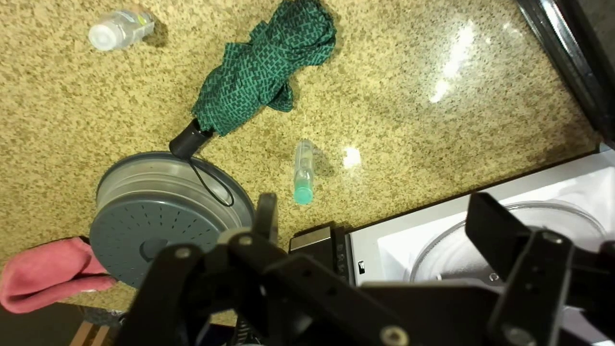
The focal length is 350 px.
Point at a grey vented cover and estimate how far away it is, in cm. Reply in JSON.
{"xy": [130, 235], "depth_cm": 51.3}
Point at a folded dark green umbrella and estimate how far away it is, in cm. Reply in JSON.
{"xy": [264, 72], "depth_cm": 39.8}
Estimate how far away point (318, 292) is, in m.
0.085
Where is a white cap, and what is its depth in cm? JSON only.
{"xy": [104, 37], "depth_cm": 34.5}
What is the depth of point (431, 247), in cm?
55.5
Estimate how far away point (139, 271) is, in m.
0.557
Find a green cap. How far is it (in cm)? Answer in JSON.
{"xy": [303, 195], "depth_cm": 42.8}
